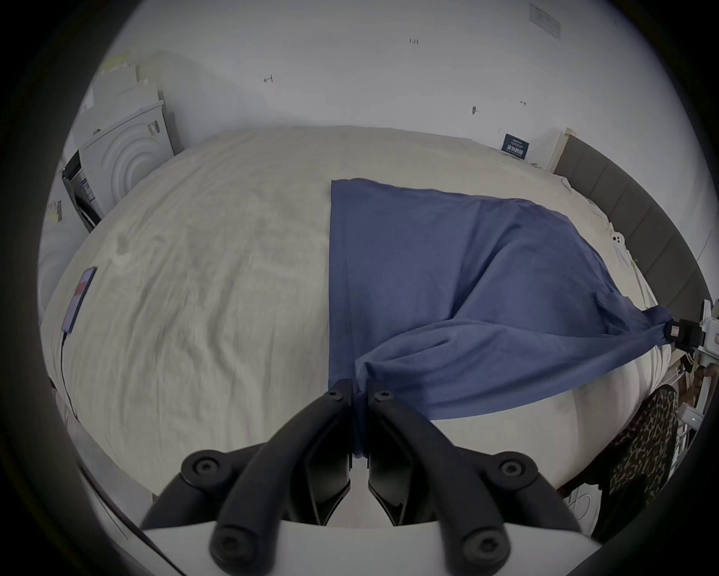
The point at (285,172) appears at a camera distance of 14.8 in.
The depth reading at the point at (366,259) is 9.2 in.
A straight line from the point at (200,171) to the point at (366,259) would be 21.9 in long.
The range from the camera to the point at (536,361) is 6.5 in.
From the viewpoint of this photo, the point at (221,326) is 7.2 in away.
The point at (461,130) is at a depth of 30.7 in.
